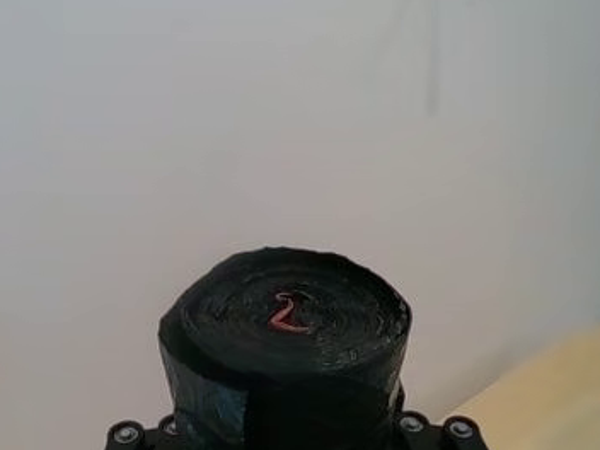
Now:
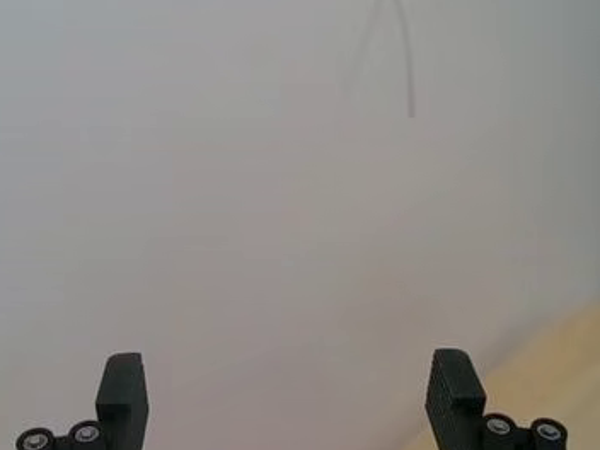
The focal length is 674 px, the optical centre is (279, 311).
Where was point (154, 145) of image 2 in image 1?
[261, 41]
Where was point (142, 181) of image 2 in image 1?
[243, 77]
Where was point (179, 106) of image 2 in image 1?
[292, 5]
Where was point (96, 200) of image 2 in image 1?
[195, 86]
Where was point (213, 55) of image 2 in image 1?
out of view
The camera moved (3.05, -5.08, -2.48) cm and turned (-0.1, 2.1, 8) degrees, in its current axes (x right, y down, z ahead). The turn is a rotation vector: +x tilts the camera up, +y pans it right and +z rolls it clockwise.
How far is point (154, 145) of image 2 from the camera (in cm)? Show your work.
In image 1: (261, 41)
Lens distortion: small
With the camera's turn undone = (261, 41) rotated by (0.1, -2.1, -8) degrees = (199, 46)
Parallax in y = 46 - 145 = -99 px
Pixels from centre = 46 - 311 = -265 px
Depth = (focal length × move down - pixels from centre × move ahead) / parallax = (674 × (-5.08) - (-265) × (-2.48)) / (-99) = (-3423.92 - 657.2) / (-99) = -4081.12 / (-99) = 41.2 cm
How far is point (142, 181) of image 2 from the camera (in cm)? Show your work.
In image 1: (243, 77)
Lens distortion: small
With the camera's turn undone = (243, 77) rotated by (0.1, -2.1, -8) degrees = (186, 84)
Parallax in y = 84 - 181 = -97 px
Pixels from centre = 84 - 311 = -227 px
Depth = (focal length × move down - pixels from centre × move ahead) / parallax = (674 × (-5.08) - (-227) × (-2.48)) / (-97) = (-3423.92 - 562.96) / (-97) = -3986.88 / (-97) = 41.1 cm
